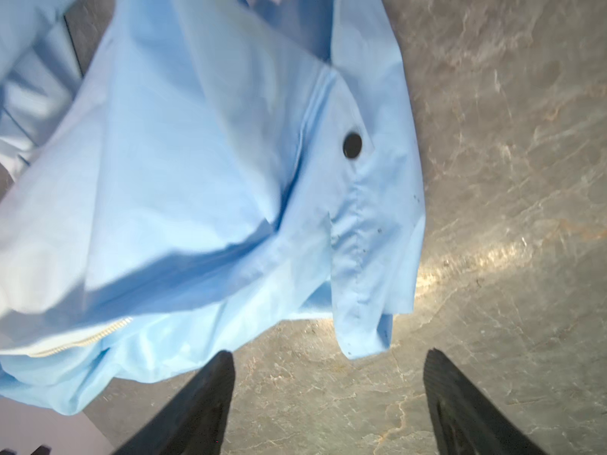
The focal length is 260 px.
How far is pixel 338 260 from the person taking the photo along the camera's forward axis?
17.6cm

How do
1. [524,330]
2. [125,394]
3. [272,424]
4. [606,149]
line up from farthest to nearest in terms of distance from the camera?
[125,394] > [272,424] > [524,330] > [606,149]

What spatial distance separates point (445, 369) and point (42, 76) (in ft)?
1.238

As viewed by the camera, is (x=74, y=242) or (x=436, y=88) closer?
(x=436, y=88)

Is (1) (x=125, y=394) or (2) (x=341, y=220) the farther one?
(1) (x=125, y=394)

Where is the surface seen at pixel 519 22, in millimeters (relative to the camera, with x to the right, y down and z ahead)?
(125, -112, 133)

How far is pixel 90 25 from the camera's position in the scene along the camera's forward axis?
0.249 m

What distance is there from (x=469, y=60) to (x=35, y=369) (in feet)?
1.455

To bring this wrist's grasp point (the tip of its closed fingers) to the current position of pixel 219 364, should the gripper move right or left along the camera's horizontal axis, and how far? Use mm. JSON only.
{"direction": "left", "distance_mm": 37}

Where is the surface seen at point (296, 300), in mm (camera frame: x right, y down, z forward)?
(-4, 52, 197)

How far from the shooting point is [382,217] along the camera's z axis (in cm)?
16.9

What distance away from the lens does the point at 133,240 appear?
18.2cm

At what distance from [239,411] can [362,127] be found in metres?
0.428

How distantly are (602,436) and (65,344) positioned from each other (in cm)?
45.6

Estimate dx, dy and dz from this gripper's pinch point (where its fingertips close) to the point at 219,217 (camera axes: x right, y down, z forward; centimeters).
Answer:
(-6.3, -5.4, 8.0)

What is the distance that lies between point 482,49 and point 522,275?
0.153 metres

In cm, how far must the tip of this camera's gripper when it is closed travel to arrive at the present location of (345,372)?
22.5

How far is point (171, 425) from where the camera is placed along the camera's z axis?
0.070m

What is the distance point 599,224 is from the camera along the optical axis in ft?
0.495

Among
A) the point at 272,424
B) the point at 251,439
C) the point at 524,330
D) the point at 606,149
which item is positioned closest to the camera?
the point at 606,149

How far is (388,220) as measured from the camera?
0.168 m

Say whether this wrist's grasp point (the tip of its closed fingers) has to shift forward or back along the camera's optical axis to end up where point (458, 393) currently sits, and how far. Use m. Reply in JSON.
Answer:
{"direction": "back", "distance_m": 0.031}

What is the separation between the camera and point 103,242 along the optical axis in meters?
0.184

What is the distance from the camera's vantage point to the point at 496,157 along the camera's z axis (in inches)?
6.32

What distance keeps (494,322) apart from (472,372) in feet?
0.189

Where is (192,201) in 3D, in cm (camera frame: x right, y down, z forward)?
(-7.1, -1.6, 17.2)
